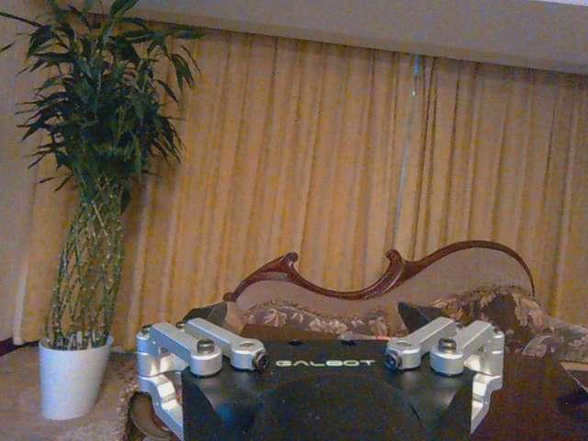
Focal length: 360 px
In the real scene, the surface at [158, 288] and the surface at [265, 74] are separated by 1.64 m, point to point.
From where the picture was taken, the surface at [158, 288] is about 2.45 m away.
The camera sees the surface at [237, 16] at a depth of 2.20 m.
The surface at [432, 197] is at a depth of 2.51 m.
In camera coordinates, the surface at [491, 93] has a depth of 2.54 m.
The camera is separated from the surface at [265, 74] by 2.49 m.
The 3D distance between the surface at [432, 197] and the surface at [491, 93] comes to 0.86 m.
